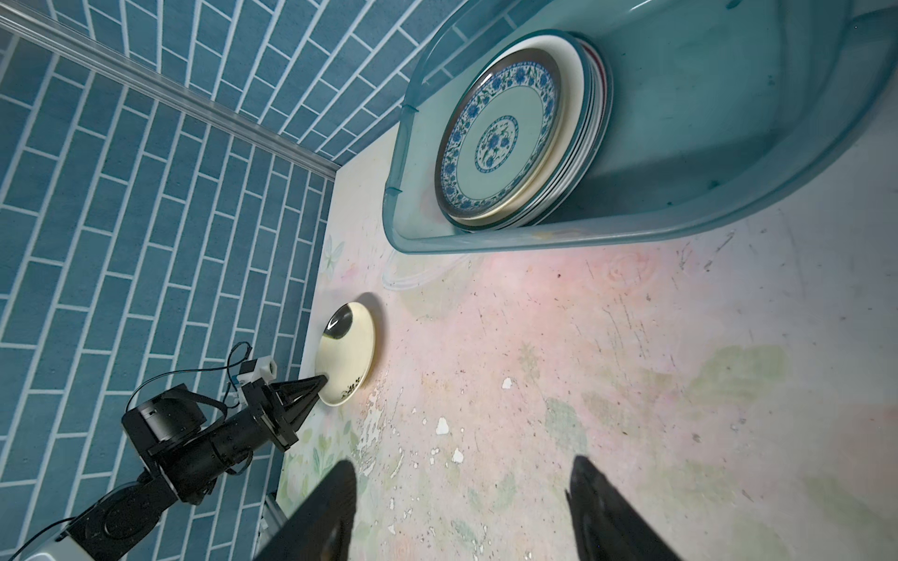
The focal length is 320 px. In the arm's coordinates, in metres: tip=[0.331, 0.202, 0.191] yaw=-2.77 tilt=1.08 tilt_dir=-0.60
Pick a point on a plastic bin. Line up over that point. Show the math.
Plastic bin: at (749, 84)
Where the gripper would land: (649, 440)
Error right in the image ~ 0.101 m
Error up in the image ~ 0.209 m
Image right, in the arm's axes = (cos(yaw), sin(yaw)) = (cos(-2.77), sin(-2.77)) = (-0.932, -0.363)
Image up, in the arm's axes = (-sin(yaw), cos(yaw)) = (0.363, -0.932)
Move = error right * image right + error up * image up = 0.101 * (-0.932, -0.363) + 0.209 * (0.363, -0.932) = (-0.018, -0.231) m
Goal = tip + move = (0.331, 0.202) + (-0.018, -0.231) = (0.313, -0.029) m
Distance to move = sqrt((-0.018)**2 + (-0.231)**2) = 0.232 m
Lined up to begin with (within 0.02 m)? 0.232 >= 0.02, so no
